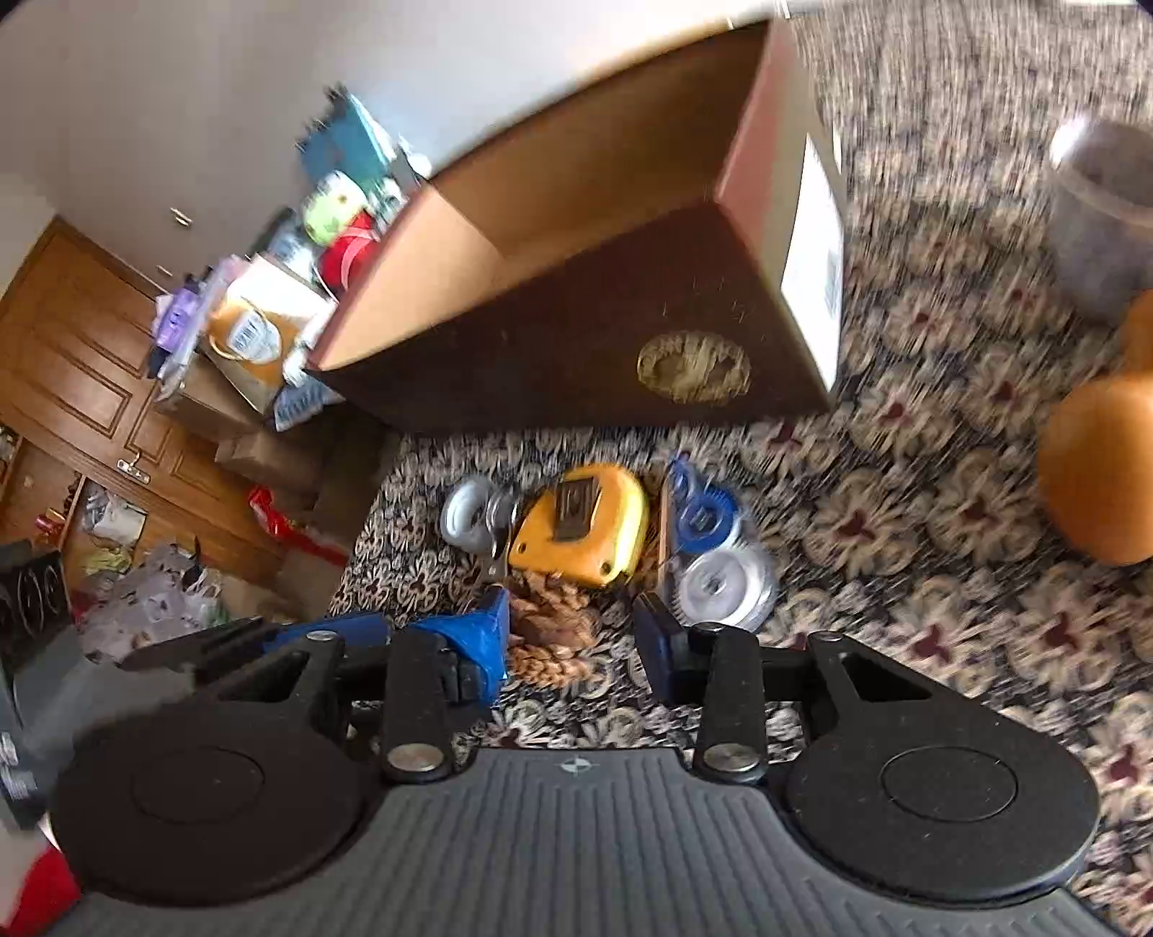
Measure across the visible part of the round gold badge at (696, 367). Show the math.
Physical span ≈ 4.3 cm
Endpoints: (636, 367), (751, 367)
Span in pixels = 751 - 636 = 115 px
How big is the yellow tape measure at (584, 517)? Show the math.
Physical span ≈ 5.4 cm
Endpoints: (569, 579), (597, 464)
Span in pixels = √((597 - 569)² + (579 - 464)²) = 118 px
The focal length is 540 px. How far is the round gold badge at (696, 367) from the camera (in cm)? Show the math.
Depth = focal length × physical span / span in pixels = 540 × 4.3 / 115 = 20.2 cm
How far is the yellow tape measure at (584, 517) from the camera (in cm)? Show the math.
Depth = focal length × physical span / span in pixels = 540 × 5.4 / 118 = 24.7 cm
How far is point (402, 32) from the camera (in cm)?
59.9
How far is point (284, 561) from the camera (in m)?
2.307
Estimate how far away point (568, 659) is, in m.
0.212
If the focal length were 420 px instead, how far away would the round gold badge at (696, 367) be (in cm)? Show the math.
Depth = focal length × physical span / span in pixels = 420 × 4.3 / 115 = 15.7 cm
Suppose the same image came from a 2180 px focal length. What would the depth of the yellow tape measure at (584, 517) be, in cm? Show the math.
Depth = focal length × physical span / span in pixels = 2180 × 5.4 / 118 = 99.8 cm
